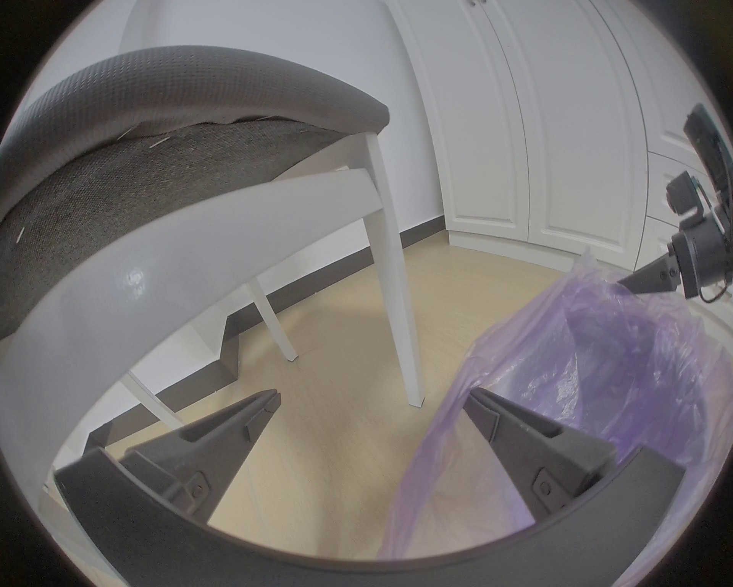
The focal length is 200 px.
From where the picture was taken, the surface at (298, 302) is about 83.8 cm away.
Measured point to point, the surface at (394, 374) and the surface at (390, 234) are 33.6 cm apart.
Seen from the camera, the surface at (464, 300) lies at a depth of 57.0 cm.
